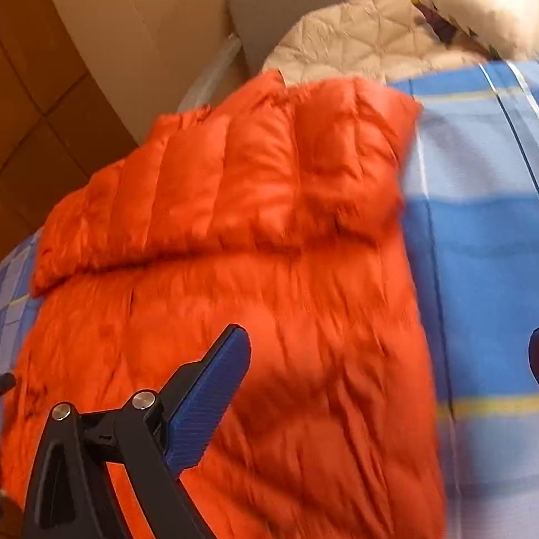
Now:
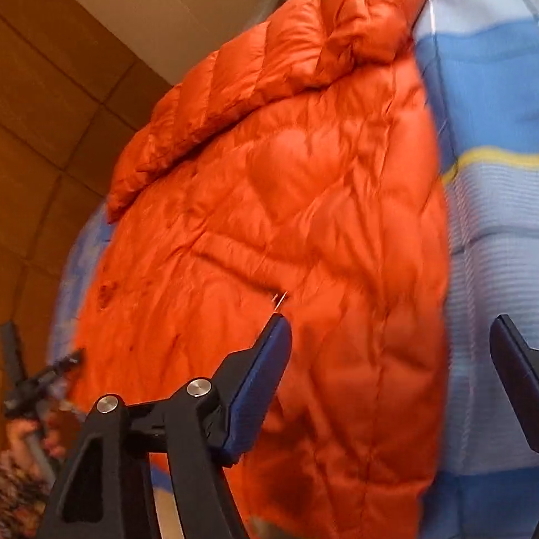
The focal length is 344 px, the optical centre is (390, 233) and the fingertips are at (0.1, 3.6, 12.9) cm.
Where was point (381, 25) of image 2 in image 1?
[374, 194]
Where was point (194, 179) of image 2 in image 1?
[136, 319]
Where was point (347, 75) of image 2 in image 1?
[325, 245]
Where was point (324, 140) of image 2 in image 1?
[301, 342]
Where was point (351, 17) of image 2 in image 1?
[338, 167]
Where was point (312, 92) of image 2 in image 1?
[280, 256]
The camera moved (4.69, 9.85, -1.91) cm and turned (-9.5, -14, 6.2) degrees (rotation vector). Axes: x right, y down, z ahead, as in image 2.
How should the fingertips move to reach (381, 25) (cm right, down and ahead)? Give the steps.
Same point in image 1: (374, 194)
Lens distortion: too large to triangulate
Estimated depth ≈ 23.9 cm
Right of the camera ≈ -0.7 cm
Down from the camera ≈ -16.7 cm
Offset = (right, down, depth) - fingertips = (-0.7, -16.7, 23.9) - (0.1, 3.6, 12.9) = (-0.8, -20.3, 11.0) cm
If I closed now, would that point be between the fingertips? no
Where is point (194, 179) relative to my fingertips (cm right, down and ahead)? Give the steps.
Same point in image 1: (136, 319)
Lens distortion: too large to triangulate
Estimated depth ≈ 28.5 cm
Right of the camera ≈ -18.5 cm
Down from the camera ≈ -5.1 cm
Offset = (right, down, depth) - fingertips = (-18.5, -5.1, 28.5) - (0.1, 3.6, 12.9) = (-18.6, -8.7, 15.6) cm
If I closed now, would that point be between the fingertips? no
